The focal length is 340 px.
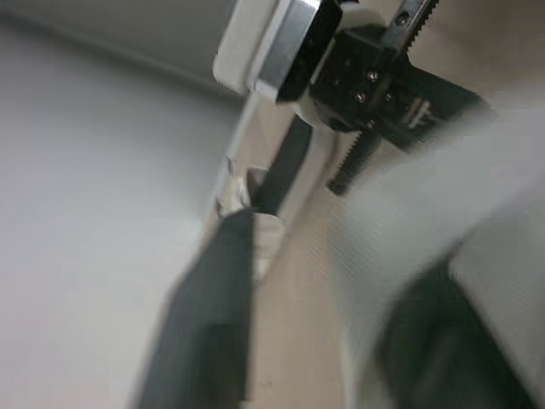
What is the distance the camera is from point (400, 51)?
14.5cm

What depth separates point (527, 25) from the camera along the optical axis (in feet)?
0.584

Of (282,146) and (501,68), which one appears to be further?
(282,146)

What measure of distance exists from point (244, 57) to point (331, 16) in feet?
0.124

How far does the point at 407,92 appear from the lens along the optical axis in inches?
5.90

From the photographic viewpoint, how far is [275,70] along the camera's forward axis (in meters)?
0.125

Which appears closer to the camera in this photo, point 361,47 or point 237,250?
point 237,250

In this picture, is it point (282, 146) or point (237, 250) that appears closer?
point (237, 250)

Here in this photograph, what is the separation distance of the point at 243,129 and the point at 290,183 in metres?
0.478

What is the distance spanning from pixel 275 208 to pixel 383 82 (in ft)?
0.748

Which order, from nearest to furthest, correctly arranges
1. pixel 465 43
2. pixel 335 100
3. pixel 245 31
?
1. pixel 245 31
2. pixel 335 100
3. pixel 465 43

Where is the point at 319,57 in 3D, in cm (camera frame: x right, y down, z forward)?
(2.0, -6.2, 14.5)

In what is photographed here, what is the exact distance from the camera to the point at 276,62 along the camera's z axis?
0.124 meters

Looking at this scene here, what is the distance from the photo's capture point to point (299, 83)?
14.2cm

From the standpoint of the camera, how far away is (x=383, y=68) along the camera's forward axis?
5.54 inches

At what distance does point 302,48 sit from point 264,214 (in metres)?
0.248

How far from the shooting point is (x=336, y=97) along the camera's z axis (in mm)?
153

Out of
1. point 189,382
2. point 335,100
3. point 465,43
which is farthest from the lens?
point 465,43

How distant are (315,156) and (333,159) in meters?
0.018

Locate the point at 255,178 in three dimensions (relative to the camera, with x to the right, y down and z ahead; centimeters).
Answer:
(-2.2, -2.9, 42.1)

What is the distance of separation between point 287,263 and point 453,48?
0.242 m

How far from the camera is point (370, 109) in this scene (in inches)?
5.97

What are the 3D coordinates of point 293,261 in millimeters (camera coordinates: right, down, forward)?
(20, 62, 349)
